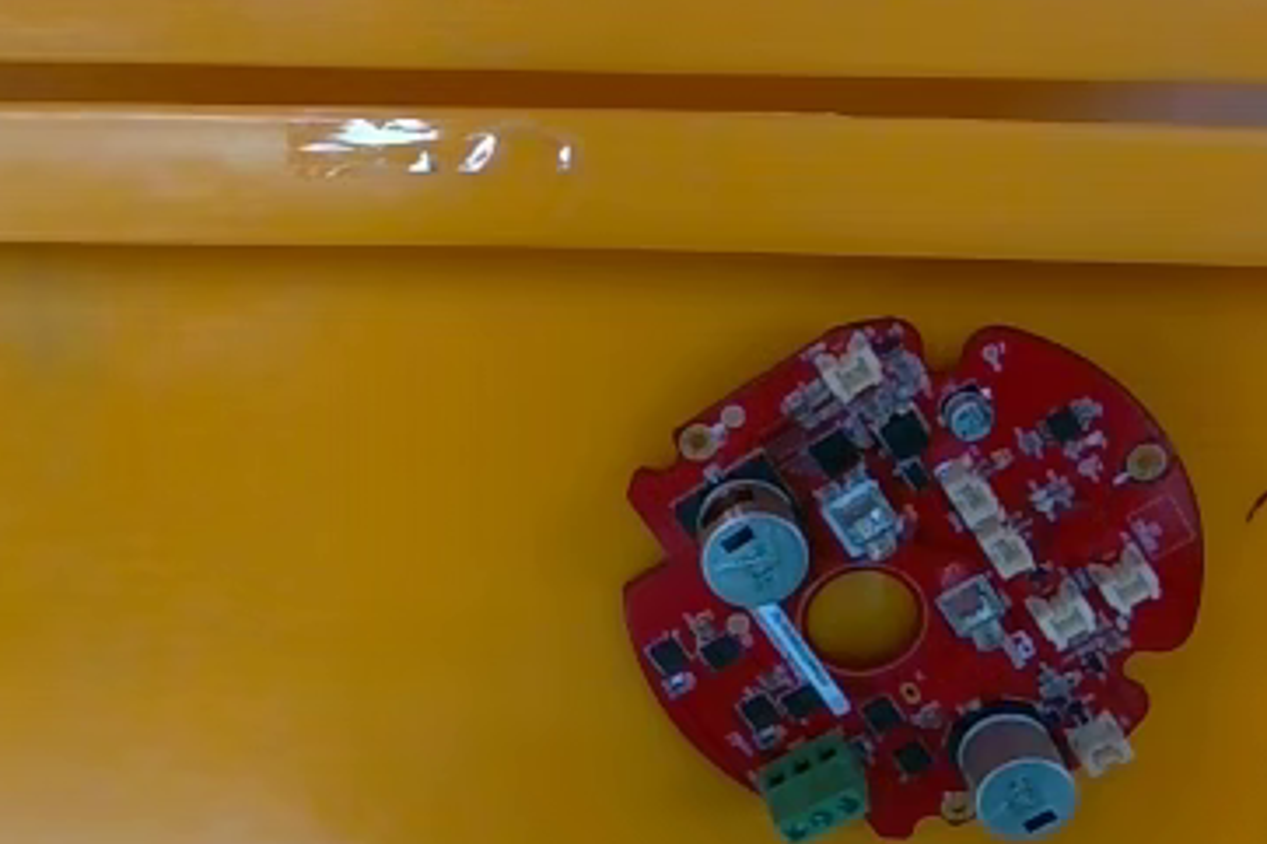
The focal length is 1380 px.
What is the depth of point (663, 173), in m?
0.149
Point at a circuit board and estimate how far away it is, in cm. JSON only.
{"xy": [1030, 523], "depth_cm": 21.6}
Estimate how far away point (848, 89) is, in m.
0.149
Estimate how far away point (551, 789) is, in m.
0.249
